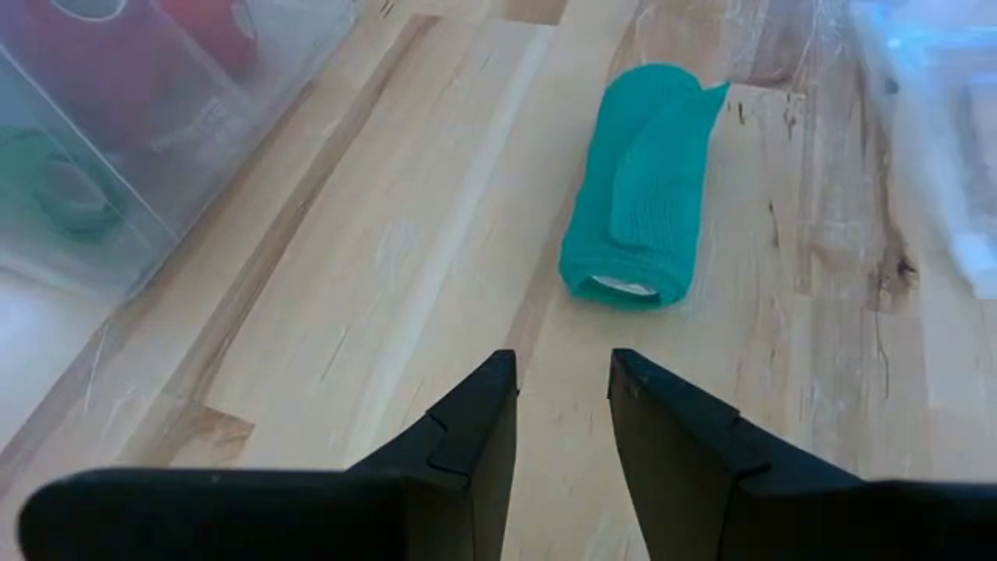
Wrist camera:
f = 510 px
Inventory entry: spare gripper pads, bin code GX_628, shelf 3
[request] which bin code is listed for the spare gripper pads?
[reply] GX_628
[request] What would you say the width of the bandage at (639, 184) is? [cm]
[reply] 4.6 centimeters
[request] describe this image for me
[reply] A black two-fingered gripper is open over a wooden tabletop with a teal roll ahead of it, a clear container of colored rolls at upper left and clear plastic packaging at right.
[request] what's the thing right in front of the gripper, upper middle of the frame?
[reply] a teal roll of wrap
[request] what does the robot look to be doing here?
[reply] The open gripper seems to be moving in to pick something up off the table.
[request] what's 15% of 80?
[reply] 12
